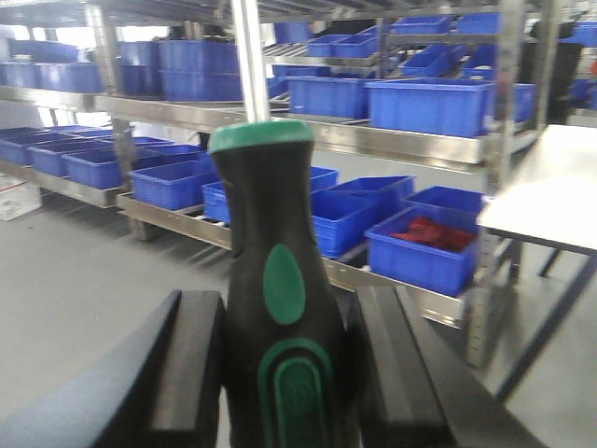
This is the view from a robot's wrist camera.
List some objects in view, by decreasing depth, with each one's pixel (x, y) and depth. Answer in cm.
blue plastic bin: [46, 158], 283.4 cm
blue plastic bin: [18, 74], 264.2 cm
blue plastic bin: [177, 86], 244.7 cm
blue plastic bin: [190, 56], 233.5 cm
blue plastic bin: [176, 186], 222.5 cm
blue plastic bin: [459, 208], 219.6 cm
blue plastic bin: [388, 194], 211.9 cm
red cloth: [424, 231], 185.6 cm
blue plastic bin: [314, 95], 180.4 cm
blue plastic bin: [340, 221], 175.2 cm
blue plastic bin: [440, 271], 150.0 cm
blue plastic bin: [455, 107], 130.3 cm

